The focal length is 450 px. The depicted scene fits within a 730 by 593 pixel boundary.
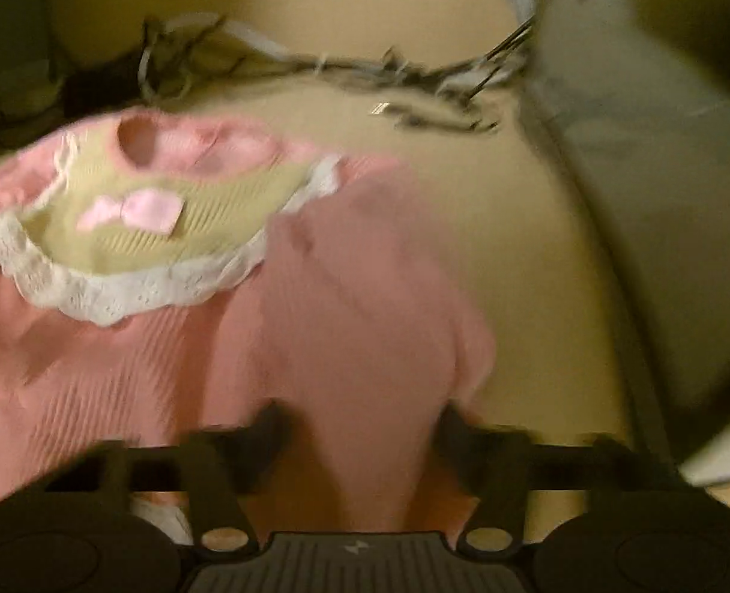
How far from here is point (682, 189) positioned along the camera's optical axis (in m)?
0.16

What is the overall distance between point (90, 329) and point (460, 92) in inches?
15.88

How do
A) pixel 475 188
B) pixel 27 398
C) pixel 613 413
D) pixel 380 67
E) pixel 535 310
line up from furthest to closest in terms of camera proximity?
pixel 380 67
pixel 475 188
pixel 535 310
pixel 613 413
pixel 27 398

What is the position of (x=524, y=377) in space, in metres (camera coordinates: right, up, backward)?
(0.077, -0.039, -0.203)

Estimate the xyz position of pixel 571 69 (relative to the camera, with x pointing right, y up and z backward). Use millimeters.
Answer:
(181, 200, -323)

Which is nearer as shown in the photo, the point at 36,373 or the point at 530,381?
the point at 36,373

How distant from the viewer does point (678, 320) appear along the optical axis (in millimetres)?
160

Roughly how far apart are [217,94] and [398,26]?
20.5 centimetres

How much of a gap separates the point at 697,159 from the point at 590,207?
0.13 m

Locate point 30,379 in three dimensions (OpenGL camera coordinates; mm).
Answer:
(-134, -32, -140)

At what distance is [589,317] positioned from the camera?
232 millimetres

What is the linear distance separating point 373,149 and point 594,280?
20.2cm

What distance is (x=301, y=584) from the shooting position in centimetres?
4.9

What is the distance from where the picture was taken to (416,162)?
0.34 metres

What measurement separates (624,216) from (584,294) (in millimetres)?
54

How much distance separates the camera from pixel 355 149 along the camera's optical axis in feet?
1.16

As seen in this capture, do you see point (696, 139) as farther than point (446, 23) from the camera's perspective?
No

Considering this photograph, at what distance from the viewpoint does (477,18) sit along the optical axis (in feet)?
1.21

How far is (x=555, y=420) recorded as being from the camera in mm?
186

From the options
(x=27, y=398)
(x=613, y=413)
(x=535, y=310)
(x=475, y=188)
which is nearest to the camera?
(x=27, y=398)

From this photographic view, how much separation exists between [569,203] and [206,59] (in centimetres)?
38.7

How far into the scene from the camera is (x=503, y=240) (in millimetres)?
277

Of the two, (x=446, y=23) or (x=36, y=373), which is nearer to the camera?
(x=36, y=373)
